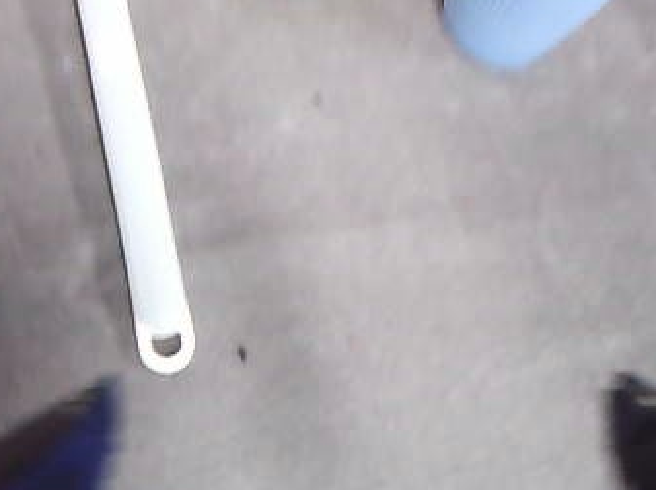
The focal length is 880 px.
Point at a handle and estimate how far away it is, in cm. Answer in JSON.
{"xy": [145, 226], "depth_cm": 32.6}
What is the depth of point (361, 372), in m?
0.339
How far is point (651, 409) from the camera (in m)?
0.118
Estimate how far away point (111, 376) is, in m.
0.310
